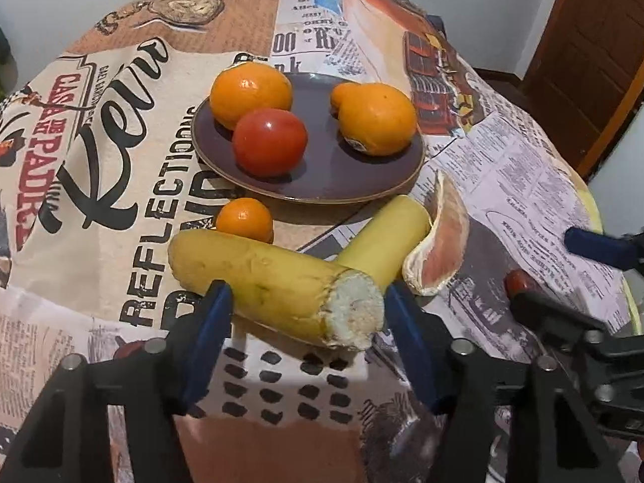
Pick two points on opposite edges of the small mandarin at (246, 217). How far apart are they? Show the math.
True size ≈ 3.1 cm
Endpoints: (220, 211), (273, 224)
Size in pixels = √((273 − 220)² + (224 − 211)²) = 55 px
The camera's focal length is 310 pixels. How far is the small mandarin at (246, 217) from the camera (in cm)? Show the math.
Depth = focal length × true size ÷ size in pixels = 310 × 3.1 ÷ 55 = 17.5 cm
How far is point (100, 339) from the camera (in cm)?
13.6
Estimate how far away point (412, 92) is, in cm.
31.7
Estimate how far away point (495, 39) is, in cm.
147.9
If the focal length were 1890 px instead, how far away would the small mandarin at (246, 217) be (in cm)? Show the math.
Depth = focal length × true size ÷ size in pixels = 1890 × 3.1 ÷ 55 = 106.5 cm
